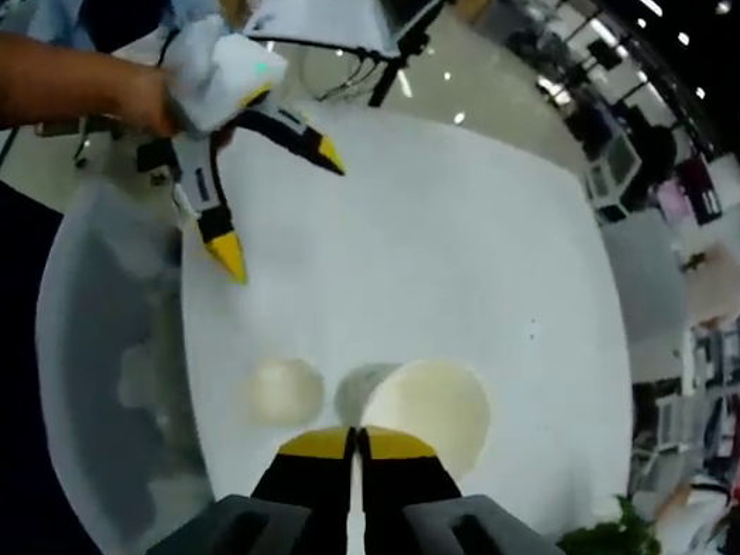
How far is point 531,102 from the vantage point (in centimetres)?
296.3

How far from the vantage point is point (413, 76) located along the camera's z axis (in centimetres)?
203.9

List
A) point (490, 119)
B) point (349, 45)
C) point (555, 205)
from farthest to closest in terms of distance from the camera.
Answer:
point (490, 119) → point (555, 205) → point (349, 45)

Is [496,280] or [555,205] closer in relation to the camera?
[496,280]

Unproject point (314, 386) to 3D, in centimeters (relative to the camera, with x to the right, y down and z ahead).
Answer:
(-5.0, 9.8, 25.5)

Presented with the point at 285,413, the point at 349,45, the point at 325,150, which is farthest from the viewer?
the point at 349,45

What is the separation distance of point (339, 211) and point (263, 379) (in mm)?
285

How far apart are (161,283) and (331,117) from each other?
0.410m

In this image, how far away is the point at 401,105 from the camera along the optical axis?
183.1 cm

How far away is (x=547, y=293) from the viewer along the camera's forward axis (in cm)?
59.4

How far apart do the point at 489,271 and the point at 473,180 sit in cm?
21.2

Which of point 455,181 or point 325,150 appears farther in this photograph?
point 455,181

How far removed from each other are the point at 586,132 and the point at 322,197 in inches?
174.61

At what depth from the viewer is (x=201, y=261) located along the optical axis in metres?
0.347

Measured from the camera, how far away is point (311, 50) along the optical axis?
1.617m

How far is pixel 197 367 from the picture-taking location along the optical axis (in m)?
0.307

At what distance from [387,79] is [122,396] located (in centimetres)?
80.5

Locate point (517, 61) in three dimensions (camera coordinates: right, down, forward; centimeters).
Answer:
(249.0, -361.6, 355.2)

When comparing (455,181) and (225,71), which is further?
(455,181)

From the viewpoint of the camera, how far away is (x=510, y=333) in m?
0.510

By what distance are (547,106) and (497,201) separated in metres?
4.149

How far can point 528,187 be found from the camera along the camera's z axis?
69.7 centimetres

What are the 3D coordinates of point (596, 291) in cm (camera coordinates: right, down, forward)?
(68.7, 3.1, 71.5)
